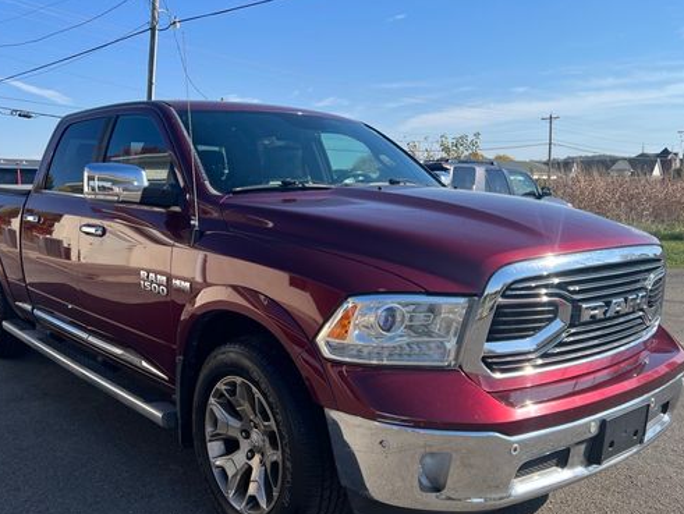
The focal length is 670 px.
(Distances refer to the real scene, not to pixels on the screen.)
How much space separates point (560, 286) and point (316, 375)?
959 millimetres

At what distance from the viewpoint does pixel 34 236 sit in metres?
4.66

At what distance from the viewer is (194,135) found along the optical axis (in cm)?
357

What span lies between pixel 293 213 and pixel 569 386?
50.5 inches

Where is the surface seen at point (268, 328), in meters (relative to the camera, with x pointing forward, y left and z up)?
(2.63, 0.29, -0.28)

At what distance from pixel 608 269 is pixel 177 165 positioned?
2096 millimetres

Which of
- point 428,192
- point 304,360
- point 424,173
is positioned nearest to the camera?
point 304,360

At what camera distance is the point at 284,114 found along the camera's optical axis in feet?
13.8

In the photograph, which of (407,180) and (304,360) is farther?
(407,180)

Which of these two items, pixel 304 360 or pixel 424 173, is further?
pixel 424 173

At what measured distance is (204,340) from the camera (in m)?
3.13

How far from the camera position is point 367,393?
2296mm

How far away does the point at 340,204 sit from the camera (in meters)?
3.07

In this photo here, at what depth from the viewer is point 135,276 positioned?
138 inches

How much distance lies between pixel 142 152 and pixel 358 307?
6.73 feet

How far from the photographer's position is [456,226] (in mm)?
2691

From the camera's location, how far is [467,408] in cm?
227

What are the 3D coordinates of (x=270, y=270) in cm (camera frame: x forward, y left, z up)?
(266, 28, -6)

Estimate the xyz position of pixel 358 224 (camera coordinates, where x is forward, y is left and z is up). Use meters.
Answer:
(2.65, -0.07, 0.13)

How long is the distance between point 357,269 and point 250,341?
0.64 metres

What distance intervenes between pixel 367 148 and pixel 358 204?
54.4 inches

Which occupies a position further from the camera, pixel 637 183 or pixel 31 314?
pixel 637 183

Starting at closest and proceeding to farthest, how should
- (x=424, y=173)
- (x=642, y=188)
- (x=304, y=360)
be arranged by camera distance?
(x=304, y=360), (x=424, y=173), (x=642, y=188)
